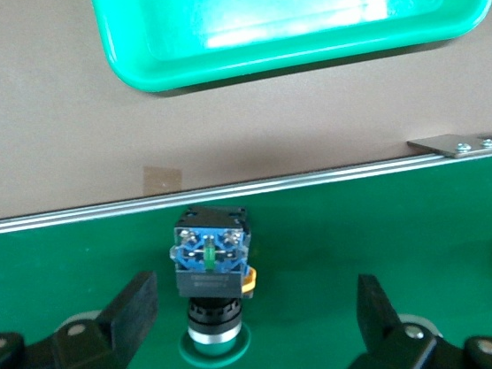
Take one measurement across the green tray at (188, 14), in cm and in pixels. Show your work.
Real size: about 24.8 cm
Edges: (96, 17), (483, 17)
Size in the image = 483 - 96 = 387 px
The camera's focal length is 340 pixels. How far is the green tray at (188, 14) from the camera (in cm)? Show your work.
Distance from the camera = focal length * real size / size in the image = 340 * 24.8 / 387 = 21.8 cm
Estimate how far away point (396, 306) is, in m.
0.202
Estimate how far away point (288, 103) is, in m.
0.252
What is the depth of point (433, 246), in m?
0.196
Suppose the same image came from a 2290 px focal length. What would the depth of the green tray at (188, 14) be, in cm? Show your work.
Distance from the camera = focal length * real size / size in the image = 2290 * 24.8 / 387 = 146.7 cm
